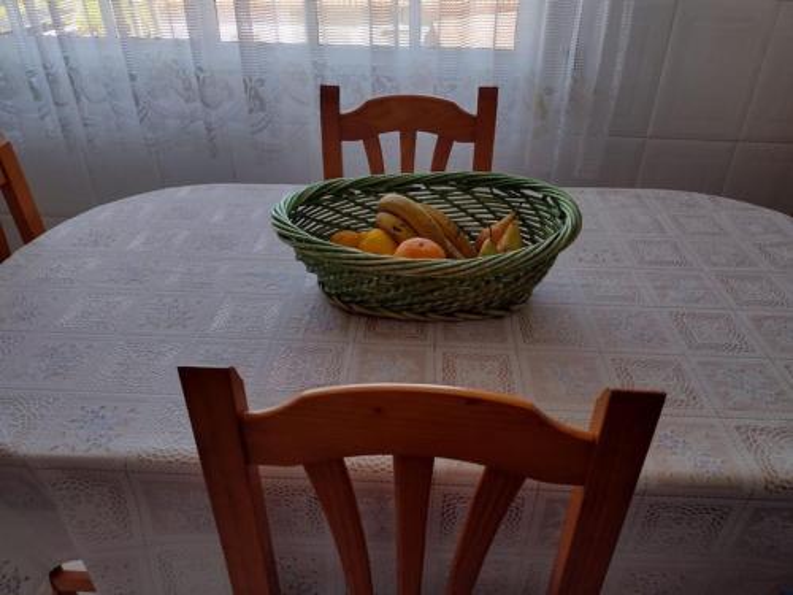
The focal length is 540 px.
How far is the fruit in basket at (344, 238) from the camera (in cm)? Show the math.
Edge pixels: (331, 235), (360, 241)
True size ≈ 4.2 cm
Size in pixels = √((360 - 331)² + (241 - 235)²) = 30 px
Distance = focal length × true size / size in pixels = 540 × 4.2 / 30 = 75.6 cm
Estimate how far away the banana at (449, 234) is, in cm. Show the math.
Edge pixels: (426, 204), (471, 257)
True size ≈ 10.0 cm
Size in pixels = √((471 - 426)² + (257 - 204)²) = 70 px
Distance = focal length × true size / size in pixels = 540 × 10.0 / 70 = 77.1 cm
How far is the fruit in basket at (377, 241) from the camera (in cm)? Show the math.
Edge pixels: (358, 245), (396, 245)
True size ≈ 5.3 cm
Size in pixels = 396 - 358 = 38 px
Distance = focal length × true size / size in pixels = 540 × 5.3 / 38 = 75.3 cm
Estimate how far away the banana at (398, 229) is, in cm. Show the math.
Edge pixels: (377, 213), (409, 238)
True size ≈ 5.7 cm
Size in pixels = √((409 - 377)² + (238 - 213)²) = 41 px
Distance = focal length × true size / size in pixels = 540 × 5.7 / 41 = 75.1 cm
